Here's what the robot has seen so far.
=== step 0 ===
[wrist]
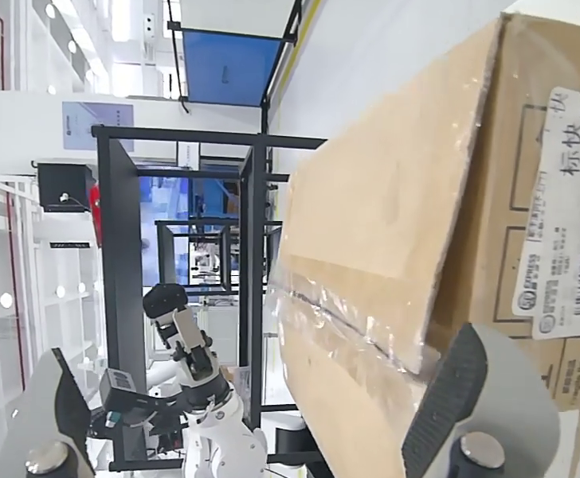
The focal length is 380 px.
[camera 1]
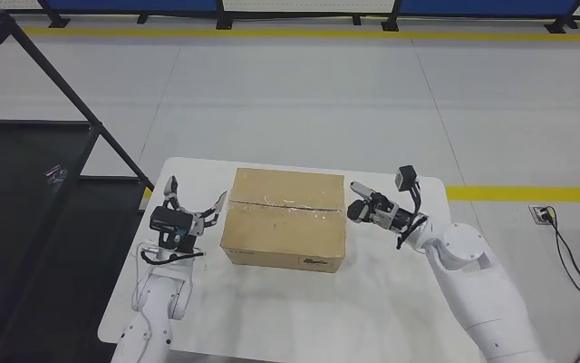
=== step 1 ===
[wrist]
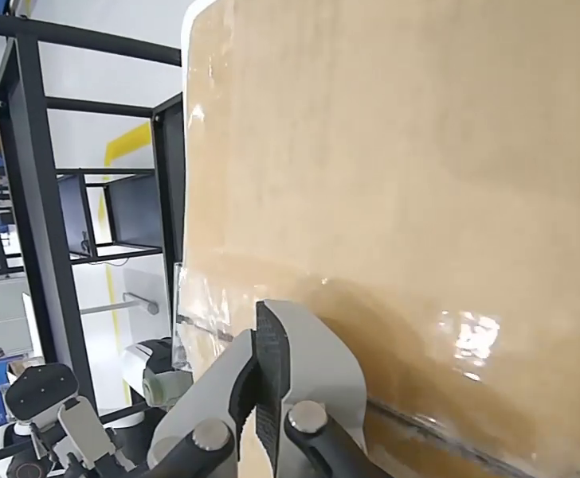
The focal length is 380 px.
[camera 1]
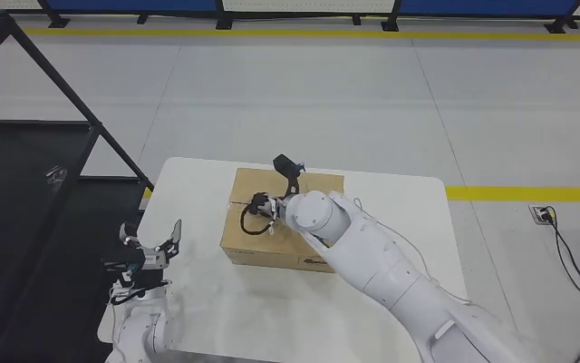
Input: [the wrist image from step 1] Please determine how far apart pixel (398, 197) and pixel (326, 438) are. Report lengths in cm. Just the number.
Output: 6.1
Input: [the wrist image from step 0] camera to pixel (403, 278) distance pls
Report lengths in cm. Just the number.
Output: 15.2
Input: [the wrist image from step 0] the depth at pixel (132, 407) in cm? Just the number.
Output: 40.5
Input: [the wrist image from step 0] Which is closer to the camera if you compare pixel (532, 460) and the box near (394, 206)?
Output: pixel (532, 460)
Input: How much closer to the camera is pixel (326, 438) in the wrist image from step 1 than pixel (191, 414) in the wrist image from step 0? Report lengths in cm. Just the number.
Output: 36.8
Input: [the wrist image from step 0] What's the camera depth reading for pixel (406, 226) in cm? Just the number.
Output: 16.6
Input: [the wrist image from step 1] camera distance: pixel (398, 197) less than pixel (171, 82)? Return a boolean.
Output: true
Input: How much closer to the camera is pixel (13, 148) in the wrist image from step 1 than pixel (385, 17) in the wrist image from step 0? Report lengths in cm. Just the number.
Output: 125.7
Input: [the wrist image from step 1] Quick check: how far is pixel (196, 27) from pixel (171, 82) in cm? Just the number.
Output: 169.6
